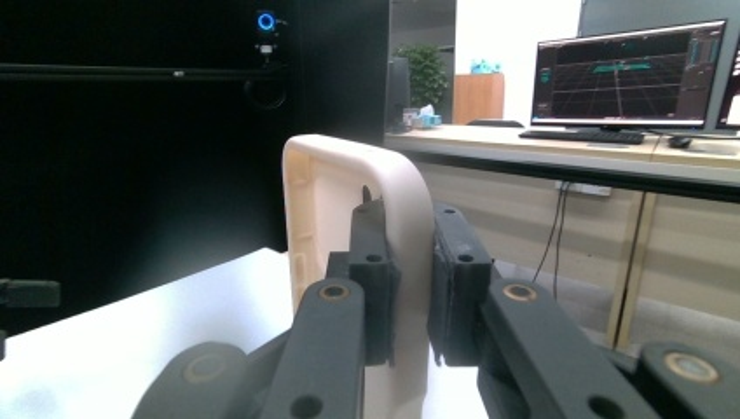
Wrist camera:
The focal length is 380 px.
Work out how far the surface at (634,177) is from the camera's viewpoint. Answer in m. 0.91 m
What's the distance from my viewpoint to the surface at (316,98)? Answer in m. 1.60 m
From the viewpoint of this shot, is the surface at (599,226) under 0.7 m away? Nope
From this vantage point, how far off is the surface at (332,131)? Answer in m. 1.59 m
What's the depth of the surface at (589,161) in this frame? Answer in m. 1.04 m
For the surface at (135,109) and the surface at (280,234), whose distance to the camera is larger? The surface at (280,234)
